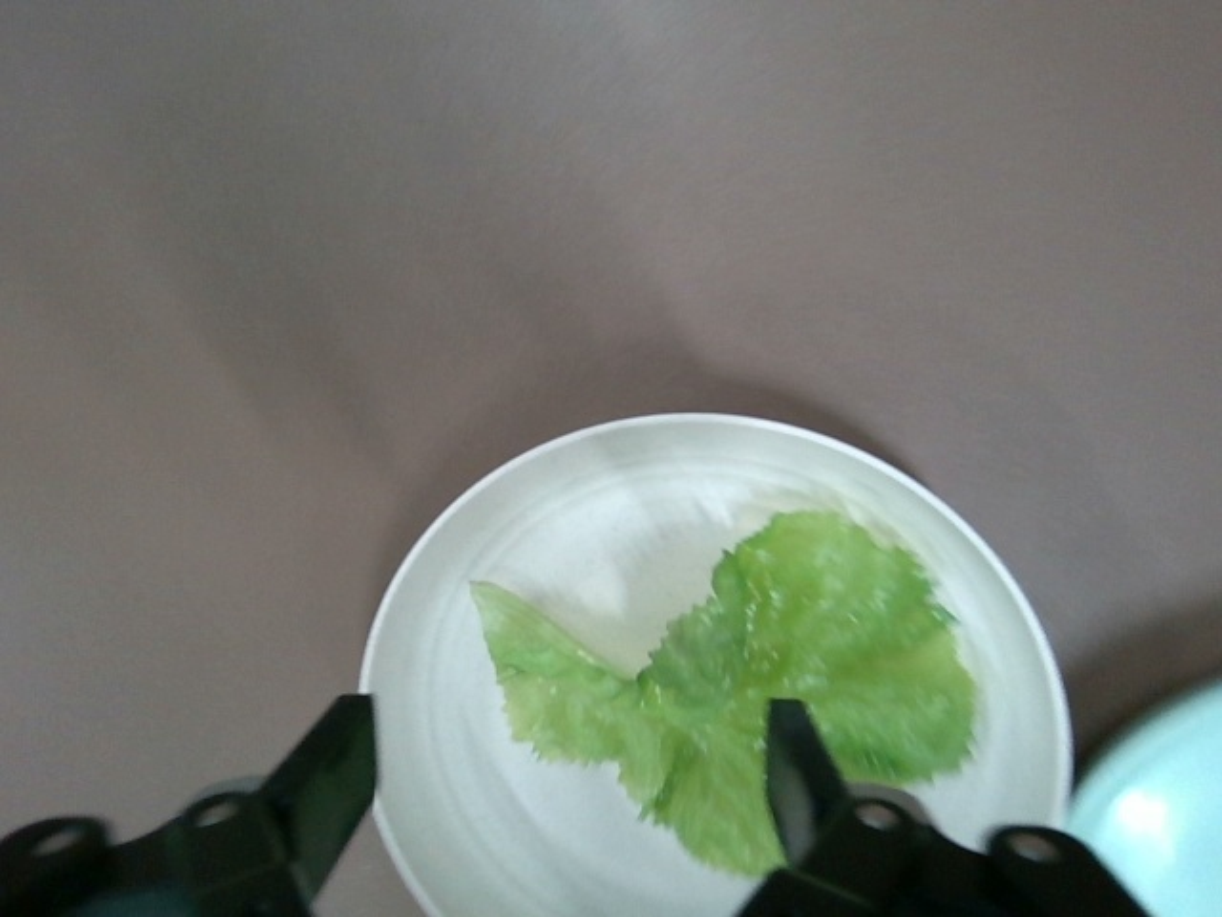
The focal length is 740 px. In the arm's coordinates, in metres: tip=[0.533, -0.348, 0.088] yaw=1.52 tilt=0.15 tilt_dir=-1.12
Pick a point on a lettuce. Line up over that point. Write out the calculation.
Lettuce: pixel (821, 616)
Spot straight below the gripper: (621, 606)
Gap right in the image ≈ 0.065 m
Gap up in the image ≈ 0.004 m
Image right, in the arm's axes = (cos(yaw), sin(yaw)) = (cos(1.52), sin(1.52)) = (0.051, 0.999)
Image up, in the arm's axes = (-sin(yaw), cos(yaw)) = (-0.999, 0.051)
Move = gap right · image right + gap up · image up = 0.065 · (0.051, 0.999) + 0.004 · (-0.999, 0.051) = (-0.001, 0.065) m
Goal = tip + move = (0.533, -0.348) + (-0.001, 0.065) = (0.532, -0.283) m
Distance to move = √((-0.001)² + 0.065²) = 0.065 m
Lined up to begin with (within 0.02 m)? 0.065 ≥ 0.02, so no
